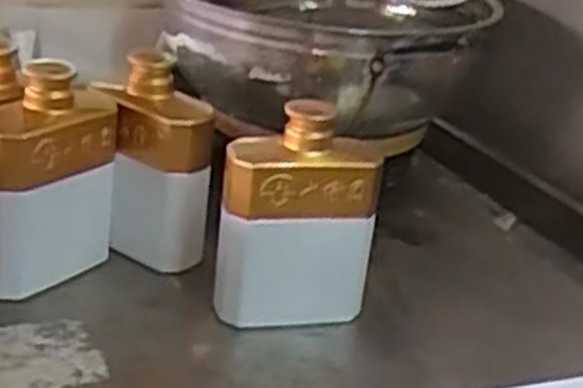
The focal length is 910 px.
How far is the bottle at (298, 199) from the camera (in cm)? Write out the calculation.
Edge pixels: (298, 98), (298, 327)
Actual size ≈ 17.0 cm
Apparent size = 327 − 98 = 229 px
Depth = focal length × actual size / apparent size = 910 × 17.0 / 229 = 67.6 cm
